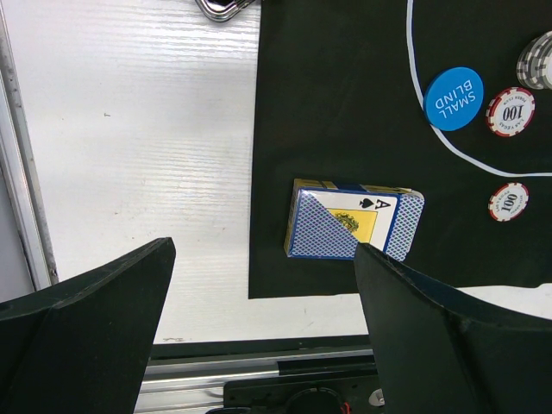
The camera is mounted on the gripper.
larger camera distance the spot at x=276, y=53 or the spot at x=256, y=215: the spot at x=256, y=215
the spot at x=147, y=193 z distance from camera: 27.5cm
viewer distance to the spot at x=191, y=260: 30.6cm
camera depth of the spot at x=222, y=189: 28.3cm
the spot at x=211, y=102 depth: 25.4cm
